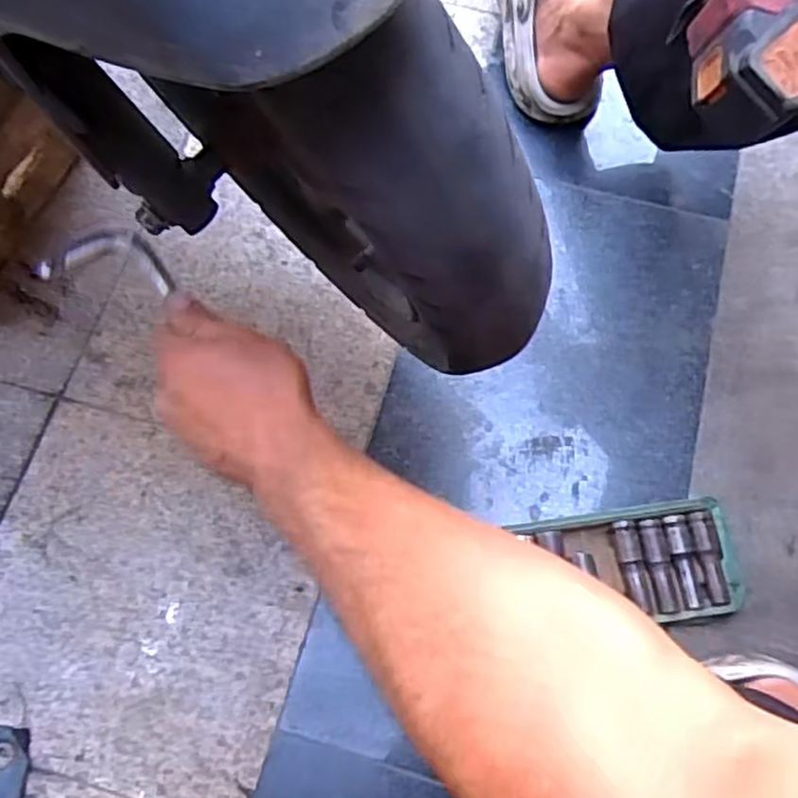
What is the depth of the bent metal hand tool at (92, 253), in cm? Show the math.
Edges: (33, 266), (177, 287)
Physical size across the view ≈ 8.9 cm
Size in pixels = √((177 - 33)² + (287 - 266)²) = 146 px
Focal length ≈ 710 px
Depth = focal length × physical size / size in pixels = 710 × 8.9 / 146 = 43.3 cm
